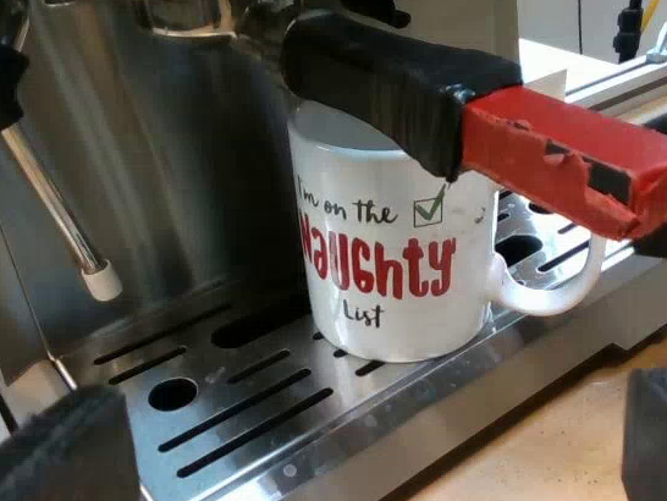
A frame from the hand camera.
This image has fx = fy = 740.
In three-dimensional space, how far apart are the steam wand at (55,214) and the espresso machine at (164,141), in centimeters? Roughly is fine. About 5 centimeters.
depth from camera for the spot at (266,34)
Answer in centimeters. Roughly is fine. About 23 centimeters.
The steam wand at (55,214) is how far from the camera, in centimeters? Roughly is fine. About 30 centimeters.
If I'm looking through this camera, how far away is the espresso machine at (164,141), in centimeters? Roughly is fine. About 31 centimeters.
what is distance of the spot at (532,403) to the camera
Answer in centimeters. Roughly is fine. About 35 centimeters.
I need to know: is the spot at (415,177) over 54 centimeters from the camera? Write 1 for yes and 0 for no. 0
